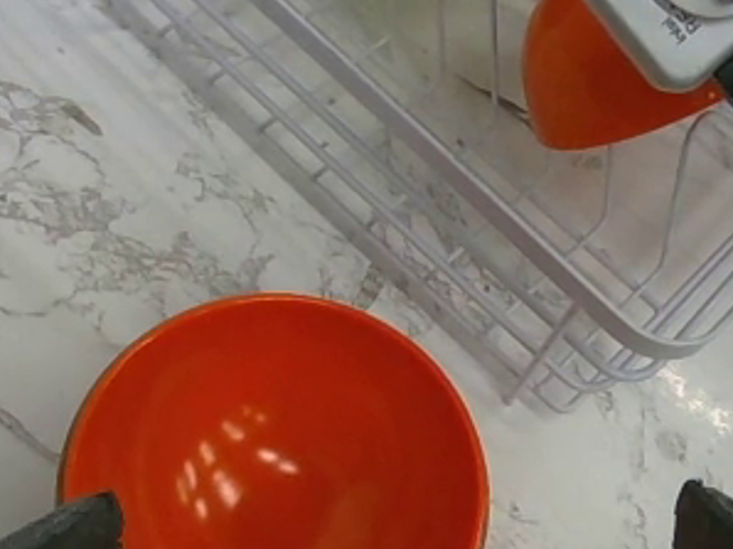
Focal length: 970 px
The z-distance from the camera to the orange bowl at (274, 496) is 28.8 cm.
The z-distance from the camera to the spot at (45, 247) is 37.6 cm.
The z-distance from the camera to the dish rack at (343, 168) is 41.2 cm.
